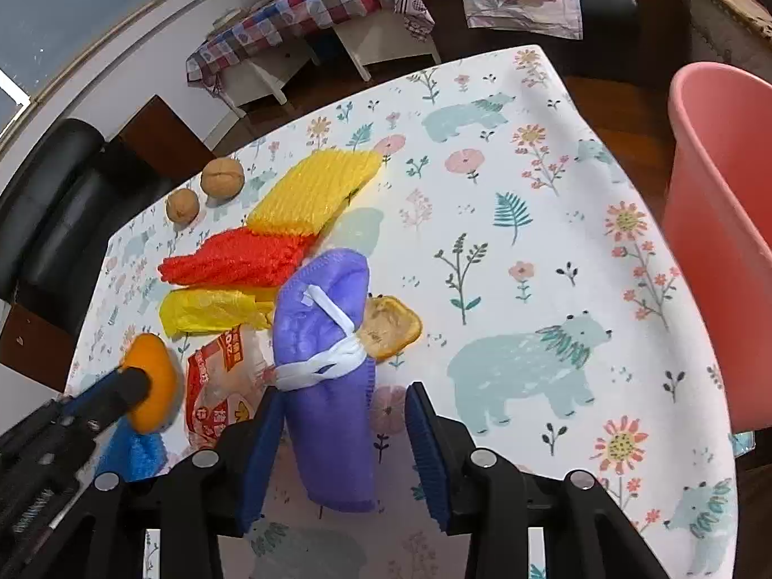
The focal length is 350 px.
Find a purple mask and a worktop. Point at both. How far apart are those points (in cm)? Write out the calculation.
Purple mask: at (326, 328), depth ≈ 12.6 cm
Worktop: at (539, 250), depth ≈ 13.4 cm
Difference in the image plane ≈ 9.8 cm
Depth difference = 13.4 - 12.6 = 0.8 cm
Straight-line distance = √(difference in the image plane² + depth difference²) = √(9.8² + 0.8²) = 9.8 cm
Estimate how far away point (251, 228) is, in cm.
19.5
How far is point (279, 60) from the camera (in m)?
1.481
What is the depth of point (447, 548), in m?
0.097
